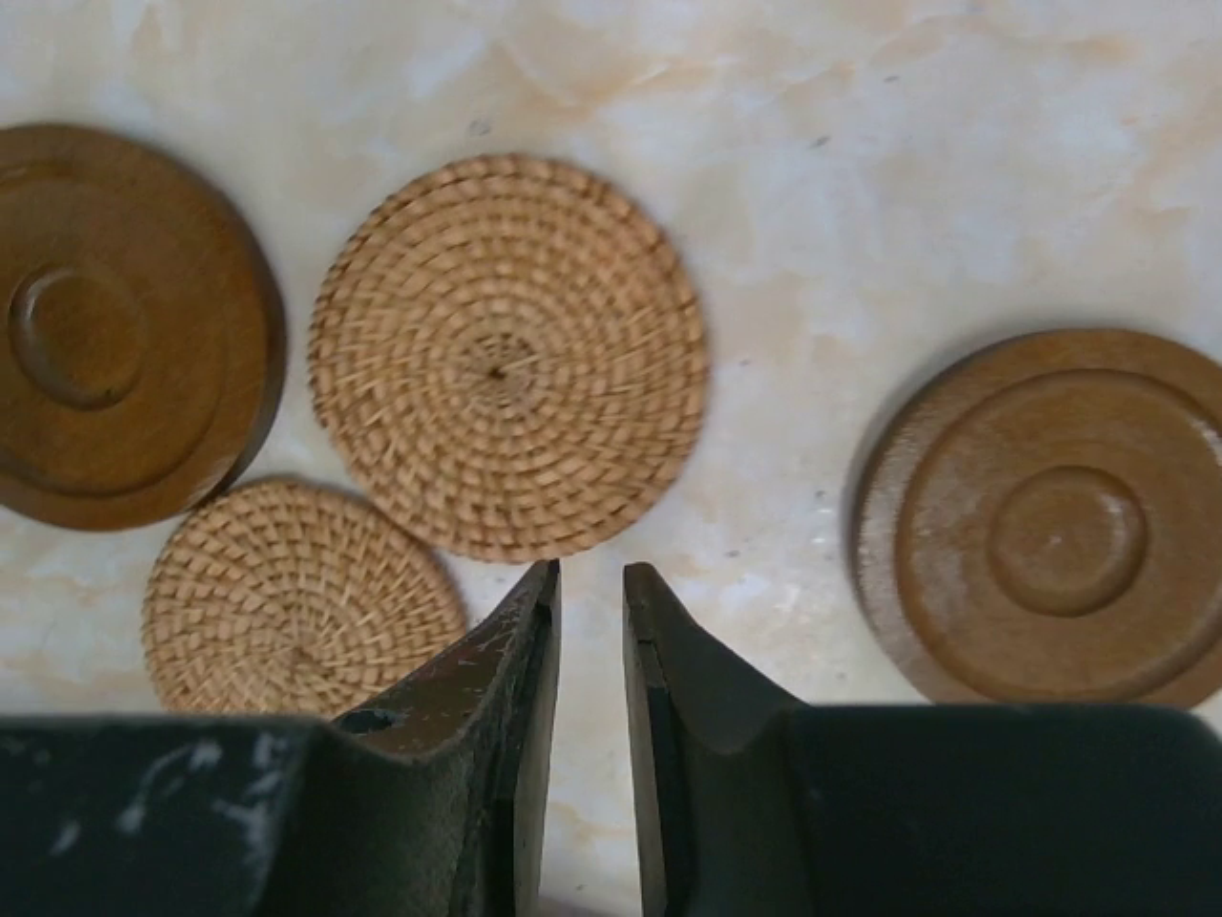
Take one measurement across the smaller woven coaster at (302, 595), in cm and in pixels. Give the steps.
True size: about 9.6 cm
Edge pixels: (146, 590), (465, 603)
Apparent size = sqrt((465 - 146)^2 + (603 - 590)^2) = 319 px
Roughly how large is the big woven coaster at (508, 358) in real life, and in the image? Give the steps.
True size: about 10.6 cm
Edge pixels: (368, 216), (654, 502)
Apparent size = sqrt((654 - 368)^2 + (502 - 216)^2) = 404 px
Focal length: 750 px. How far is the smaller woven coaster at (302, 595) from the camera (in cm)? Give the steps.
Distance from the camera = focal length * true size / apparent size = 750 * 9.6 / 319 = 22.6 cm
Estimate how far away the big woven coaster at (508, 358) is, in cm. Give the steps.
Distance from the camera = focal length * true size / apparent size = 750 * 10.6 / 404 = 19.7 cm
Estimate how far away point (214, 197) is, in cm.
19.4
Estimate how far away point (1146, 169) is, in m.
0.182
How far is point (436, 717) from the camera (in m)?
0.072
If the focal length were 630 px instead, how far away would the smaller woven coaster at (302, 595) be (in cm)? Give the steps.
Distance from the camera = focal length * true size / apparent size = 630 * 9.6 / 319 = 19.0 cm
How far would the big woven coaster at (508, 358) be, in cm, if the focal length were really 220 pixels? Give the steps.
Distance from the camera = focal length * true size / apparent size = 220 * 10.6 / 404 = 5.8 cm
